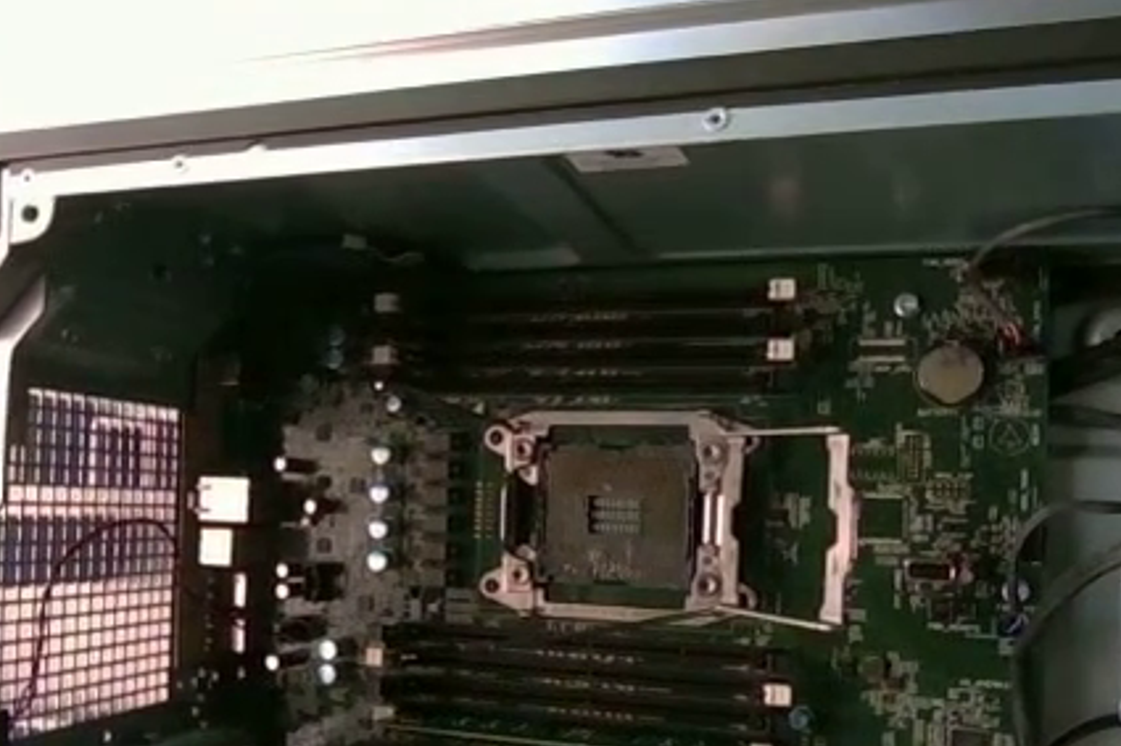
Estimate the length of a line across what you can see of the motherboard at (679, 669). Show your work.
Real span: about 29.1 cm
Edge pixels: (265, 676), (1008, 664)
Apparent span = sqrt((1008 - 265)^2 + (676 - 664)^2) = 743 px
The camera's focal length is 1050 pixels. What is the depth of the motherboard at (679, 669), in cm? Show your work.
Distance = focal length * real span / apparent span = 1050 * 29.1 / 743 = 41.1 cm
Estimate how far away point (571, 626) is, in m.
0.40
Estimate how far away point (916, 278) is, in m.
0.37
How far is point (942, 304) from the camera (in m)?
0.37
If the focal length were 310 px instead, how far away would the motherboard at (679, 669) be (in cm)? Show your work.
Distance = focal length * real span / apparent span = 310 * 29.1 / 743 = 12.1 cm
